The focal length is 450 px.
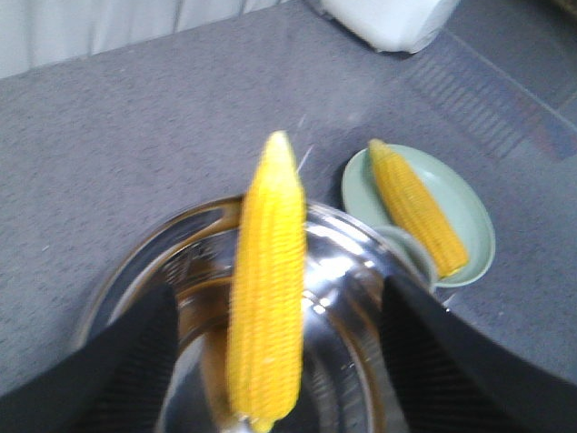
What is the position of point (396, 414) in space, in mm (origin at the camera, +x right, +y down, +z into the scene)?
(75, 137, 323)

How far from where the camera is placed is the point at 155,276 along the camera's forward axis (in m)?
0.27

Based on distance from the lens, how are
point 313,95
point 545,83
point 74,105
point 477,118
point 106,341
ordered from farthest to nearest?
point 545,83, point 477,118, point 313,95, point 74,105, point 106,341

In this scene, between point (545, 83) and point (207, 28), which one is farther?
point (545, 83)

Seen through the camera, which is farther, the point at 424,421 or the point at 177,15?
the point at 177,15

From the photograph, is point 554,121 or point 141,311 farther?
point 554,121

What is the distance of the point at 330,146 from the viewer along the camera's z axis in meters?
0.59

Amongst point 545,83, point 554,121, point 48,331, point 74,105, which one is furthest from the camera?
point 545,83

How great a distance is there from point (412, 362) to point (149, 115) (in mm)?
481

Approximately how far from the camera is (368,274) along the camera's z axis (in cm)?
34.2

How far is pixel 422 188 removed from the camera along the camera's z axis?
0.52 meters

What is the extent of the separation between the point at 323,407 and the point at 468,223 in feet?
1.08

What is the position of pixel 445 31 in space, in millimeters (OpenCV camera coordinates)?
(320, -378, 916)

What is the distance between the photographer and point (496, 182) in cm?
67.5

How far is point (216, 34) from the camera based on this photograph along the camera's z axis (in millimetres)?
653

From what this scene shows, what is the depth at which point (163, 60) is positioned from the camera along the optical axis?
1.901ft

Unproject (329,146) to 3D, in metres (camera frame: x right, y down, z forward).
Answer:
(0.054, -0.091, 0.590)

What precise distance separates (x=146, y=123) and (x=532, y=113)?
2.280ft

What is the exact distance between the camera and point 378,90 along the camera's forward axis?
712 mm

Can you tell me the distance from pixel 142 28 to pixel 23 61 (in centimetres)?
16.0

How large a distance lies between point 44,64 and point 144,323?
0.51 m

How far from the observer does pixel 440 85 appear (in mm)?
785

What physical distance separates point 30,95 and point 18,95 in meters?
0.01
